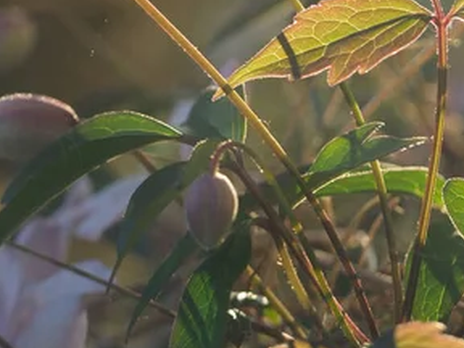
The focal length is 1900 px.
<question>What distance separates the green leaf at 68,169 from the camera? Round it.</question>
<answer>33 centimetres.</answer>
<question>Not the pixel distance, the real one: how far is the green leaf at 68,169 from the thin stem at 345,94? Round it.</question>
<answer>6 centimetres.</answer>
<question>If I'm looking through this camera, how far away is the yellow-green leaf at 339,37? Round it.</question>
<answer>34 centimetres.</answer>
